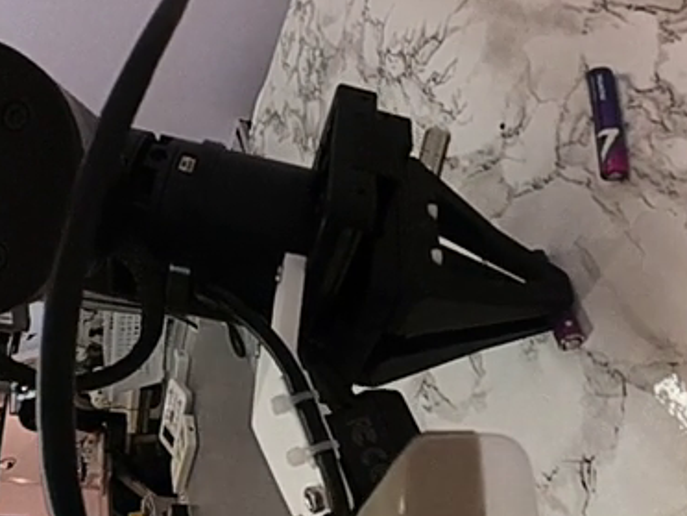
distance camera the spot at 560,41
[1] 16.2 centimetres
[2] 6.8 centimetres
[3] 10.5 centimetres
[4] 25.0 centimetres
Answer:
[4] 25.0 centimetres
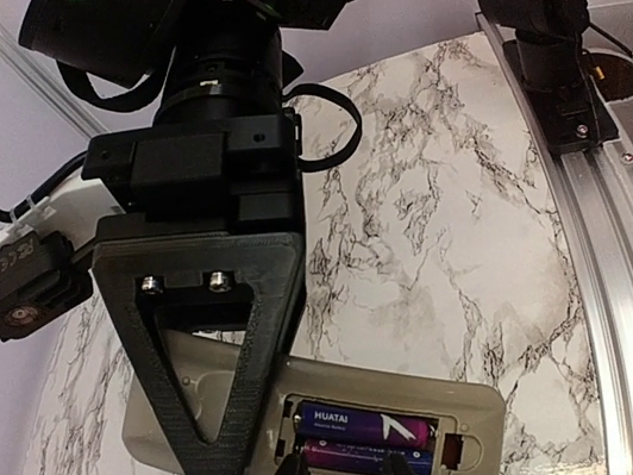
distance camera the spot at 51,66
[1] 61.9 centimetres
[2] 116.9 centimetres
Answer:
[1] 61.9 centimetres
